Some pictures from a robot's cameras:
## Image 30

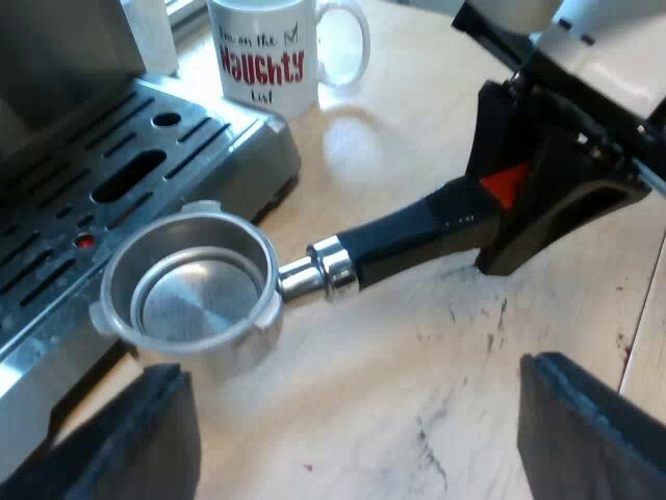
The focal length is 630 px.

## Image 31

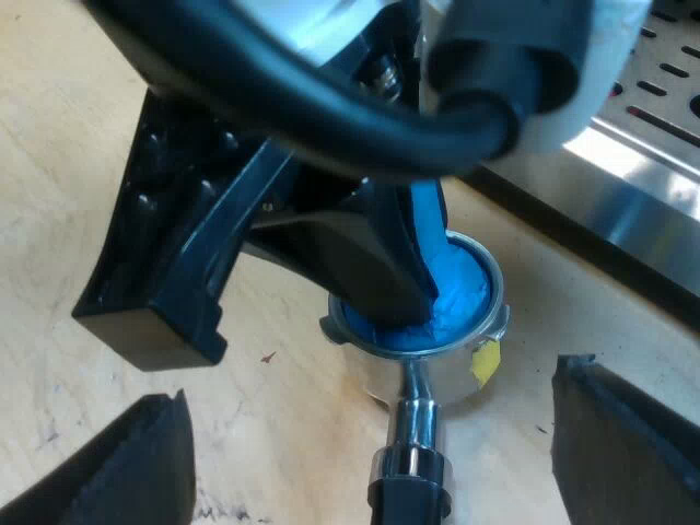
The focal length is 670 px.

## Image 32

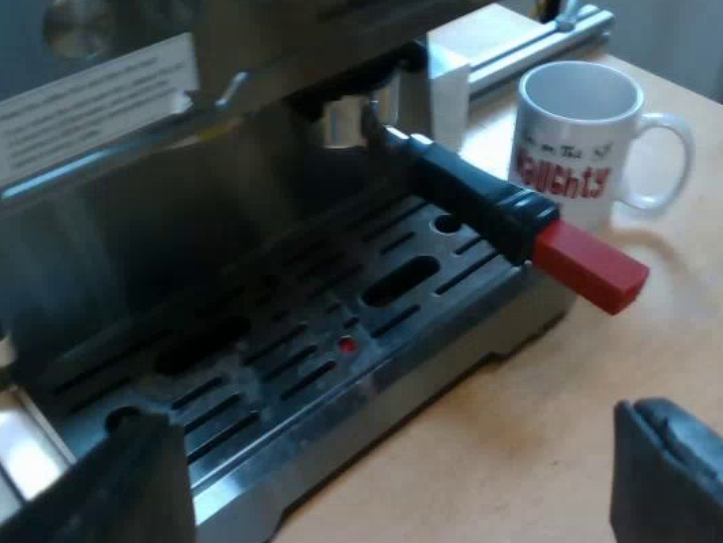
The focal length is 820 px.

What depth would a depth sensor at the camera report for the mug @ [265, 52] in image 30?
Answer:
0.471 m, roughly.
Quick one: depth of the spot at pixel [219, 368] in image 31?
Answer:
0.259 m, roughly.
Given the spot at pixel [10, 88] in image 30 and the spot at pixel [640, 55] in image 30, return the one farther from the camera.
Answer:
The spot at pixel [10, 88] in image 30, I'd say.
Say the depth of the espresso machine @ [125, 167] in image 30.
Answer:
About 0.384 m.
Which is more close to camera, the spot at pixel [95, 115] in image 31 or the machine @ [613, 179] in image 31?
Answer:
The machine @ [613, 179] in image 31 sits closer.
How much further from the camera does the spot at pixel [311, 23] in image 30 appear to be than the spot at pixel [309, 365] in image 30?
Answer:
Estimated 0.128 m.
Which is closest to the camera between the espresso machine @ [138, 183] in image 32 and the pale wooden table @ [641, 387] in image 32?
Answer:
The closer one is the espresso machine.
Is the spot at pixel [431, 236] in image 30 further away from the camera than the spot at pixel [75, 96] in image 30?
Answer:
Nope
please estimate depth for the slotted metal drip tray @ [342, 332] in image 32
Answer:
0.442 m, roughly.
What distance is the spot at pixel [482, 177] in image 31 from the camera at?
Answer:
Somewhere near 0.299 m.
